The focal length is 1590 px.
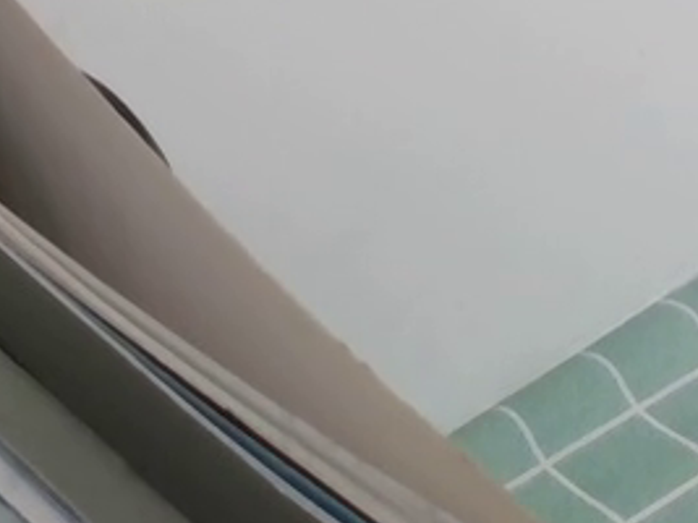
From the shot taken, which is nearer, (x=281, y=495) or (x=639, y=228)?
(x=281, y=495)

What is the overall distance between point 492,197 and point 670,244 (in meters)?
0.126

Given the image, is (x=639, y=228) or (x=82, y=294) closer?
(x=82, y=294)

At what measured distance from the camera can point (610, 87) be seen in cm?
55.2

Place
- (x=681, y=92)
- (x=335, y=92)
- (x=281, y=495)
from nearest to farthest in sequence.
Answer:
(x=281, y=495) → (x=335, y=92) → (x=681, y=92)

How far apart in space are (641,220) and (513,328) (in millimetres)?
68

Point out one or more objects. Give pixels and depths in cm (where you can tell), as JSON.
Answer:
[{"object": "plain white wall", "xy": [500, 9], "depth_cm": 48.8}, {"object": "beige outer cover", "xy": [113, 226]}]

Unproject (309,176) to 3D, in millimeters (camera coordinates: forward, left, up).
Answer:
(465, 11, 25)

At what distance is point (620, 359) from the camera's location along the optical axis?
642 millimetres

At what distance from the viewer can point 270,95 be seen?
0.437 meters

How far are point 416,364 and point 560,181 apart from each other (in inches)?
3.17

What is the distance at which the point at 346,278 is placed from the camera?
50.1 cm

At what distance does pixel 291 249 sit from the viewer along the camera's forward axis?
475 millimetres

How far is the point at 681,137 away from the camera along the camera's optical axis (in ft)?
1.964

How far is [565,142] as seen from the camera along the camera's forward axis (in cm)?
55.0

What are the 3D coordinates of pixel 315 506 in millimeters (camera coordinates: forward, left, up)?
(164, 3, -25)

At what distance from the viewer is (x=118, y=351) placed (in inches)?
7.23
